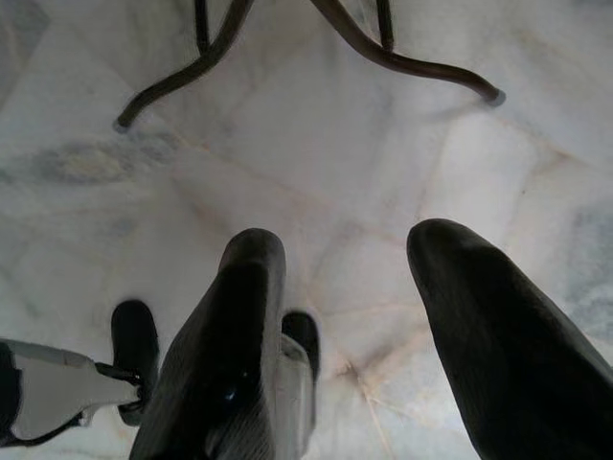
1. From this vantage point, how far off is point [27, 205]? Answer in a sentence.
Point [27, 205] lies at roughly 26 inches from the camera.
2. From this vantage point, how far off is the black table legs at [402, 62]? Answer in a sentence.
The black table legs at [402, 62] lies at roughly 20 inches from the camera.
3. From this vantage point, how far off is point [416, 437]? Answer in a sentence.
Point [416, 437] lies at roughly 24 inches from the camera.
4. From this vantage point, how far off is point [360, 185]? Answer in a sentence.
Point [360, 185] lies at roughly 25 inches from the camera.
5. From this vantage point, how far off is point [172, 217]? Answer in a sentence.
Point [172, 217] lies at roughly 25 inches from the camera.
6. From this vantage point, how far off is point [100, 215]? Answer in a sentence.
Point [100, 215] lies at roughly 25 inches from the camera.
